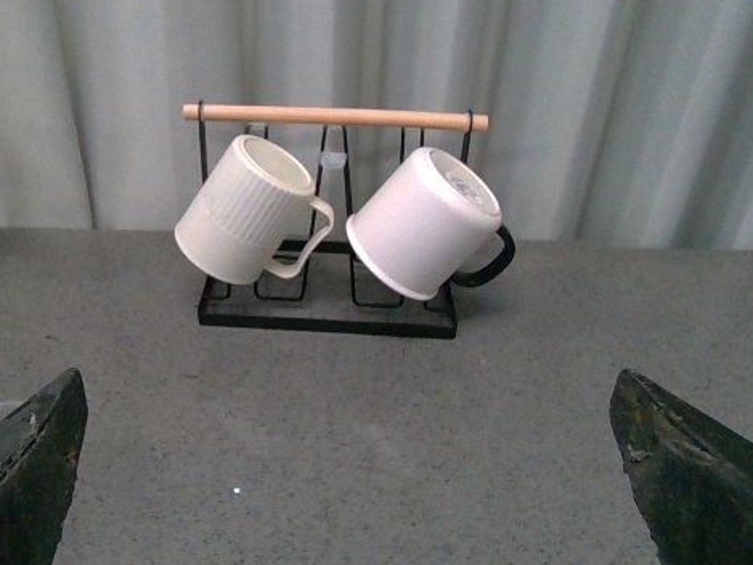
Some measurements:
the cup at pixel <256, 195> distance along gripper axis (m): 0.35
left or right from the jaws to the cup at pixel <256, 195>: left
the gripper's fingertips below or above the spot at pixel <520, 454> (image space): above
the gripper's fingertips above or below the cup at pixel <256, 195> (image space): below
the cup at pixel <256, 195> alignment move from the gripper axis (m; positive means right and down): (-0.03, 0.14)
